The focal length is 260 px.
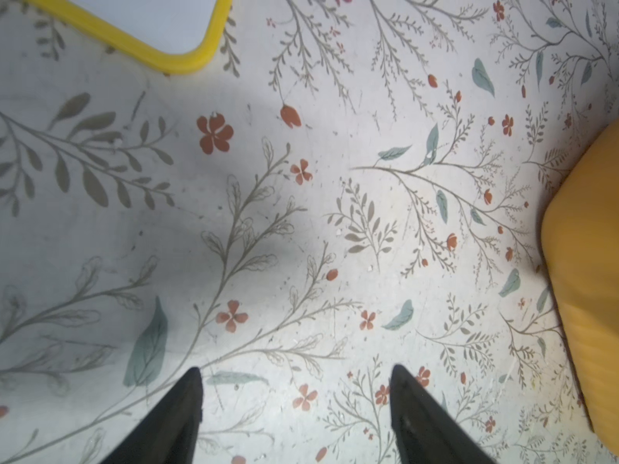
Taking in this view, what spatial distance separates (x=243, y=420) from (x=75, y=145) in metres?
0.134

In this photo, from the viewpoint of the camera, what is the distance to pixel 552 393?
0.931ft

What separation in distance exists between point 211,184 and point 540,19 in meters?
0.314

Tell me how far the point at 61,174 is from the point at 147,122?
0.035m

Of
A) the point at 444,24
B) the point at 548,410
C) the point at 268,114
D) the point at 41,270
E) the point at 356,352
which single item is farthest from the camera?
the point at 548,410

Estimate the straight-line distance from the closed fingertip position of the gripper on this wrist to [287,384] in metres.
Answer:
0.049

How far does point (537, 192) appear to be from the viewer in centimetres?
25.1

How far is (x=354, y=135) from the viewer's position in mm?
151

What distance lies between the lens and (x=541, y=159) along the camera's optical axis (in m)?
0.252

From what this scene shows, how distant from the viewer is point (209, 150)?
0.113 metres

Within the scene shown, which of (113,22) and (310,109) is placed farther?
(310,109)

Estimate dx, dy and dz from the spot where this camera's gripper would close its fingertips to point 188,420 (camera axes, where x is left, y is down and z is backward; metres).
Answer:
(0.033, 0.006, 0.014)

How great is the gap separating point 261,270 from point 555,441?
380 mm

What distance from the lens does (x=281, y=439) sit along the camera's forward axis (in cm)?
13.7

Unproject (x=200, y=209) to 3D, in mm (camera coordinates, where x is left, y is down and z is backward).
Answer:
(49, -9, -113)

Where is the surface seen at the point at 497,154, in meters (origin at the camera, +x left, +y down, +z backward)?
(-0.149, -0.058, -0.218)

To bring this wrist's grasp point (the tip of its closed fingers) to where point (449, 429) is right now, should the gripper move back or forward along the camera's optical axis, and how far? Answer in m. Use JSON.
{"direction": "back", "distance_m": 0.027}

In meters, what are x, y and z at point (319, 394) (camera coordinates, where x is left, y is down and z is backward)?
(-0.005, 0.085, -0.147)

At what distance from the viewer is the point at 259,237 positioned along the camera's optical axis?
12.6 cm

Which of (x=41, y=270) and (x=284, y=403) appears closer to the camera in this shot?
(x=41, y=270)

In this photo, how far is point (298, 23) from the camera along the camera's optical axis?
13.1 cm

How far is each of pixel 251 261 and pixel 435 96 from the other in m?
0.160

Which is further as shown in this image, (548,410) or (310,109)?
(548,410)

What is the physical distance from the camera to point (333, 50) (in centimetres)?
14.1

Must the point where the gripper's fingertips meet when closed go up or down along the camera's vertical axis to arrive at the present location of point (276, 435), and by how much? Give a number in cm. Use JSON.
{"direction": "down", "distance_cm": 5.0}

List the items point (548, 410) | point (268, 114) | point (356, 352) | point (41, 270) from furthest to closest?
1. point (548, 410)
2. point (356, 352)
3. point (268, 114)
4. point (41, 270)

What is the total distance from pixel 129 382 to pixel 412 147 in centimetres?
19.1
